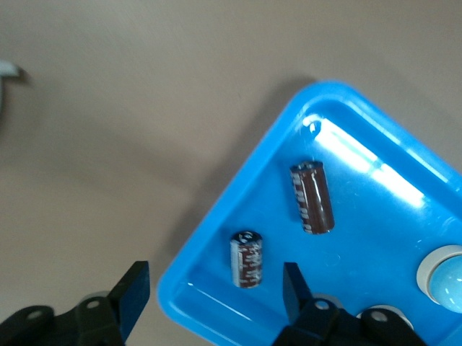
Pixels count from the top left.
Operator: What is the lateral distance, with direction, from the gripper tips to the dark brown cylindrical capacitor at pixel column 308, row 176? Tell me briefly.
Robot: Maybe 7 cm to the right.
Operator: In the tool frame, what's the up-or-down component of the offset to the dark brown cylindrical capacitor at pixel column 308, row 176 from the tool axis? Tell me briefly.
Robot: About 6 cm up.
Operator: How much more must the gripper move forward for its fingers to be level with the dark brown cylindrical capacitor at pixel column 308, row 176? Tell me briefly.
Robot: About 8 cm along the axis.
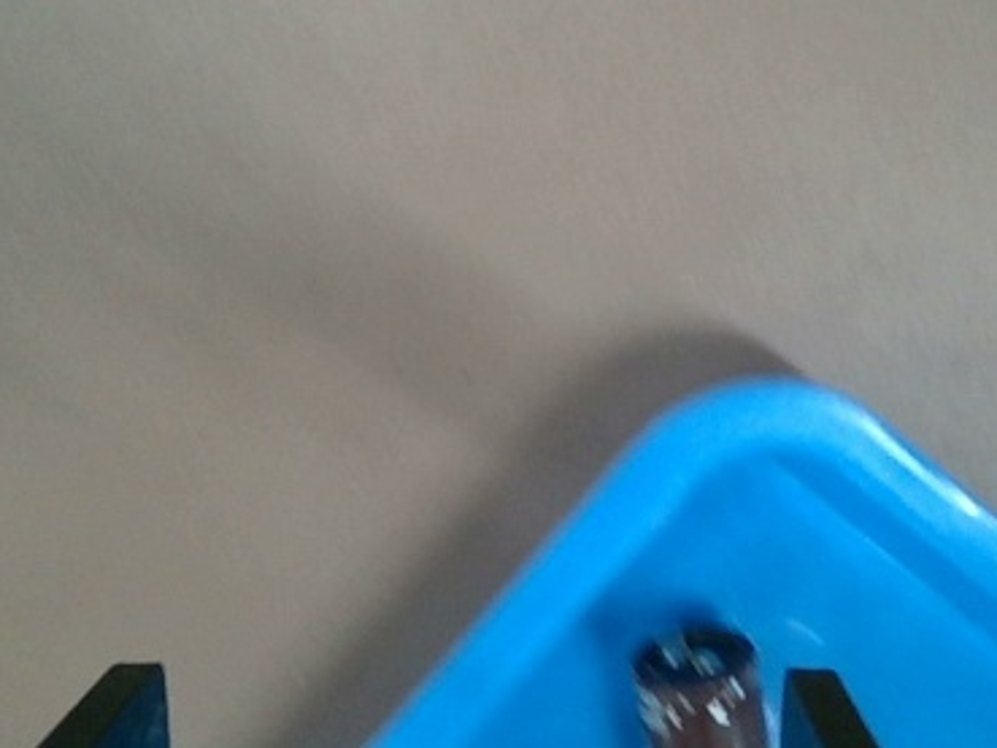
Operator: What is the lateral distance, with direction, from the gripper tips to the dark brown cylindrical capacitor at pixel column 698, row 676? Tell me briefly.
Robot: Maybe 5 cm to the right.
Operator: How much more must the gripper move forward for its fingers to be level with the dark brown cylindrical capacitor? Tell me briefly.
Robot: About 7 cm along the axis.
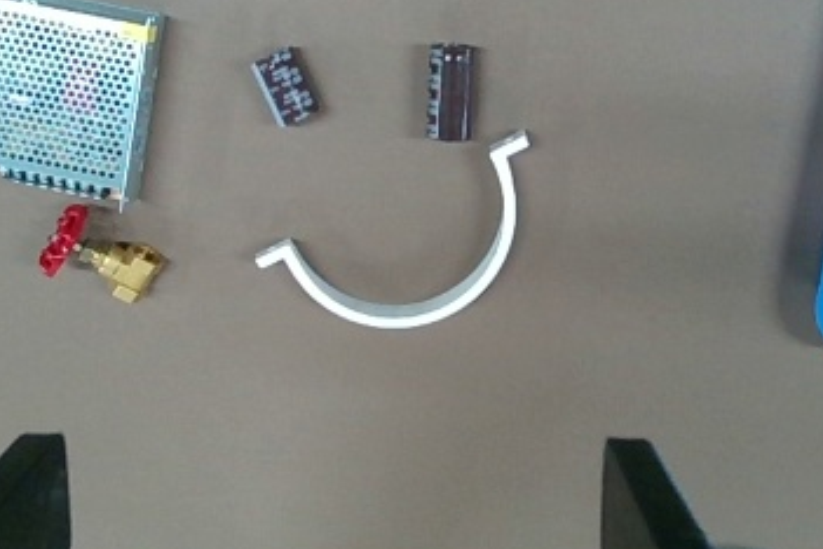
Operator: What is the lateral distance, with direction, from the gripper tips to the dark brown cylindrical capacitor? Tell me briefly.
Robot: Maybe 5 cm to the right.
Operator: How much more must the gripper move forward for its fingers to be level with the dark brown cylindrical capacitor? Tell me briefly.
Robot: About 43 cm along the axis.
